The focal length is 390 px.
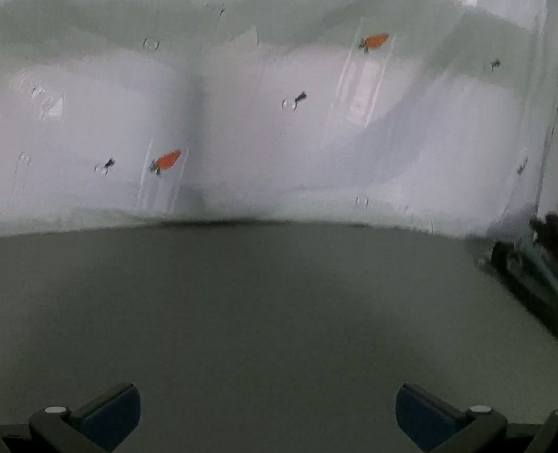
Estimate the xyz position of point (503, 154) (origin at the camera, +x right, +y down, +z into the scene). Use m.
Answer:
(0.549, -0.200, 0.838)

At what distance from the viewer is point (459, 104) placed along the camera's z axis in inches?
30.91

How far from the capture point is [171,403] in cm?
41.0

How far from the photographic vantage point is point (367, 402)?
0.428m

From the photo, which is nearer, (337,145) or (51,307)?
(51,307)

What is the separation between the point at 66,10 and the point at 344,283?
0.763 metres

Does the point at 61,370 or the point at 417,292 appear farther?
the point at 417,292

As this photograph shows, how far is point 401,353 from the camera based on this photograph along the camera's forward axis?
50.7 centimetres

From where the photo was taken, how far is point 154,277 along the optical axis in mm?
649

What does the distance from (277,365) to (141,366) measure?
7.04 inches

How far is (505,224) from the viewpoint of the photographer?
2.964 feet

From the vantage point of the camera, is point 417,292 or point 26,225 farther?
point 26,225

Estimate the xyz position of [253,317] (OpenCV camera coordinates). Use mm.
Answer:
(-37, 135, 567)

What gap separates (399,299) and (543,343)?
27.6 cm

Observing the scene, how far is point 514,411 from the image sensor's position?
1.332 feet

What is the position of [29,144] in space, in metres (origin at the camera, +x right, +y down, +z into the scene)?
(-0.535, -0.204, 0.715)

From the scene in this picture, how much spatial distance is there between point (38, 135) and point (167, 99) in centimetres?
29.4

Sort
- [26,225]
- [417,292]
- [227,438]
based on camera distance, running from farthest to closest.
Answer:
[26,225] > [417,292] > [227,438]

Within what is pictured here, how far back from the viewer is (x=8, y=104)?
2.182 ft

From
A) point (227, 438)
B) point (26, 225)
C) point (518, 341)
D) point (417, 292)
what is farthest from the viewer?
point (26, 225)

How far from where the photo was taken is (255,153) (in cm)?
80.3

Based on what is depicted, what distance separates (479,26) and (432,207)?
457 millimetres

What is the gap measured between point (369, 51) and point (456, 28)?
21.6cm
